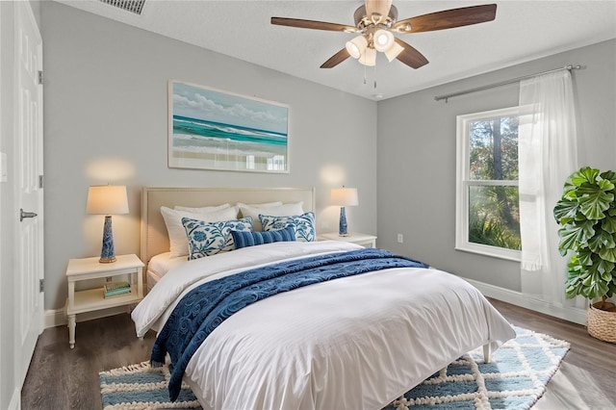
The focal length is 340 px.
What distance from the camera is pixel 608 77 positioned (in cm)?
292

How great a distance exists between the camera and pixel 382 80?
13.6 feet

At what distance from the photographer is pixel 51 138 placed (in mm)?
2648

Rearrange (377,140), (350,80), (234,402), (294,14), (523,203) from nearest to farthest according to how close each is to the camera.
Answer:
(234,402)
(294,14)
(523,203)
(350,80)
(377,140)

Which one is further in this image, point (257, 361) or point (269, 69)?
point (269, 69)

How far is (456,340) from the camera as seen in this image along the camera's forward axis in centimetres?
190

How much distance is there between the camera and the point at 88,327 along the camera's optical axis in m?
2.73

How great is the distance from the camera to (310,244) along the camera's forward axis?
2.82m

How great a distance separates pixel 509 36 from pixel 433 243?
245 cm

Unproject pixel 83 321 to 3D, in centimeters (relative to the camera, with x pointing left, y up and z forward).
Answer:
(187, -97, 283)

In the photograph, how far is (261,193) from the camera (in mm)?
3762

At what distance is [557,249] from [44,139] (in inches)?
176

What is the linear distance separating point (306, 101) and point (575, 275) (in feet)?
10.7

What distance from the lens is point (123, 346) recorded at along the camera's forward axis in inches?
96.5

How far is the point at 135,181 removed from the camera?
10.0 ft

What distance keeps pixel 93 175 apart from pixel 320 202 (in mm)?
2560

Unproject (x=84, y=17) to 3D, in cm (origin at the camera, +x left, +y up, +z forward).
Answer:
(181, 152, 276)

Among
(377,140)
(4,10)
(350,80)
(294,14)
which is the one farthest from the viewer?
(377,140)

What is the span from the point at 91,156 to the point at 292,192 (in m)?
2.03

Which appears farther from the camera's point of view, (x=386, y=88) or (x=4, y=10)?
(x=386, y=88)

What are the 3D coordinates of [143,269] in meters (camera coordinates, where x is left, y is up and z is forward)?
(1.47, -0.58, 3.05)

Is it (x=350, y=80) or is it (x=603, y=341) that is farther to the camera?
(x=350, y=80)

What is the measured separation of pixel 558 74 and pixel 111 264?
4.22 m
